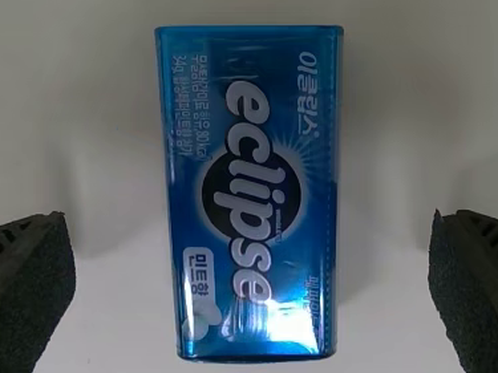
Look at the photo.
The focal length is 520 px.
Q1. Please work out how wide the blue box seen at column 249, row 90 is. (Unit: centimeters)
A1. Somewhere near 3.6 cm.

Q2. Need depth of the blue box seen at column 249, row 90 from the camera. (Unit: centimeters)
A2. The depth is 10.7 cm.

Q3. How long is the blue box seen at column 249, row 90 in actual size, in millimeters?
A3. 75 mm end to end.

